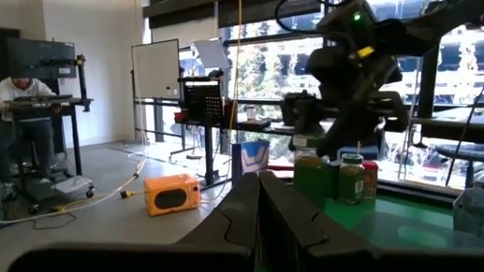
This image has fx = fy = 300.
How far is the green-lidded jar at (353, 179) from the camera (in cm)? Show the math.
Real size ≈ 5.3 cm
Opposite edges: (339, 178), (363, 180)
Apparent size = √((363 - 339)² + (180 - 178)²) = 24 px
Distance from the camera = focal length × real size / apparent size = 300 × 5.3 / 24 = 66.2 cm
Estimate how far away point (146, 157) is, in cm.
419.1
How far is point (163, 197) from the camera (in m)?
2.58
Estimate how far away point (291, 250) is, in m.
0.07
